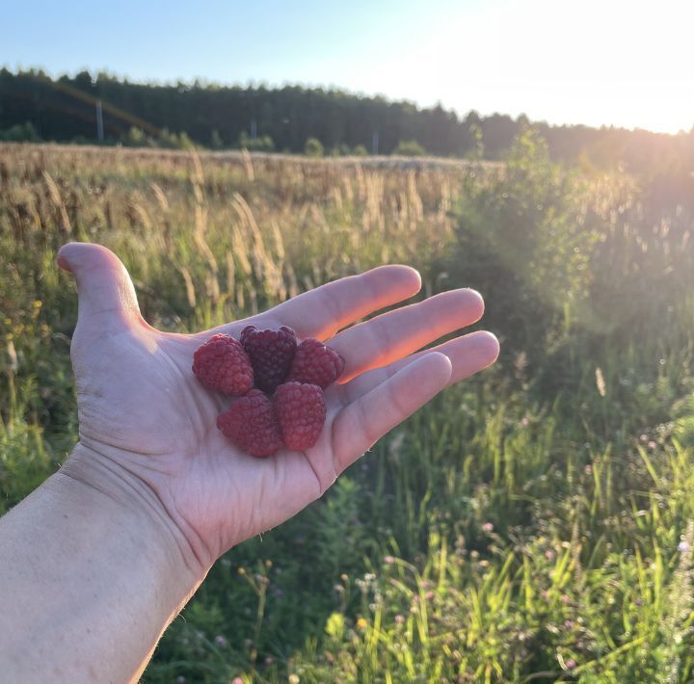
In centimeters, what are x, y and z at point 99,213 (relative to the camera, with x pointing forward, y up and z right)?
(562, 122, -234)

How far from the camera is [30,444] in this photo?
2.83m

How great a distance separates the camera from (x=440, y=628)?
6.66 feet

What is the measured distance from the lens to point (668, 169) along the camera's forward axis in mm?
9586

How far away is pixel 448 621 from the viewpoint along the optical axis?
2.02 m

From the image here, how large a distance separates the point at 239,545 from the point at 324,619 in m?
0.56

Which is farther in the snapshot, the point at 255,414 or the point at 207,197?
the point at 207,197

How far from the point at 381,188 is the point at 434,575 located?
16.7ft

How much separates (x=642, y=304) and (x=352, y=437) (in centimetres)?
384

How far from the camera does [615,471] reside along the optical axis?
9.82 feet

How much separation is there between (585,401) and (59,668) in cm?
327

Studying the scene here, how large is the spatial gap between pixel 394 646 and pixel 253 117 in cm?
7102

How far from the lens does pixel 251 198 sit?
8.30m

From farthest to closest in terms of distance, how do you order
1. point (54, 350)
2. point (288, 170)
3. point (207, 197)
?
1. point (288, 170)
2. point (207, 197)
3. point (54, 350)

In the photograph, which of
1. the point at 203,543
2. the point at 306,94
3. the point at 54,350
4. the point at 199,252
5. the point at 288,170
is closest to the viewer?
the point at 203,543

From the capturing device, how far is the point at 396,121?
2830 inches

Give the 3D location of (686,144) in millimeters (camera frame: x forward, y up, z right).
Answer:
(11047, 3685, 6321)

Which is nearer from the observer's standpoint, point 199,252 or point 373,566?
point 373,566

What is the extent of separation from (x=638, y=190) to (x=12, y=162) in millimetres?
8451

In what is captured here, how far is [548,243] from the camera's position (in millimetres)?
4500

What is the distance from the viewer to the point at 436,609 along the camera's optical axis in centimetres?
218

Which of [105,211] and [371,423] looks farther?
[105,211]

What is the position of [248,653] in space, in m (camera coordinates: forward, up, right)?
(2.21, -1.16, -0.37)
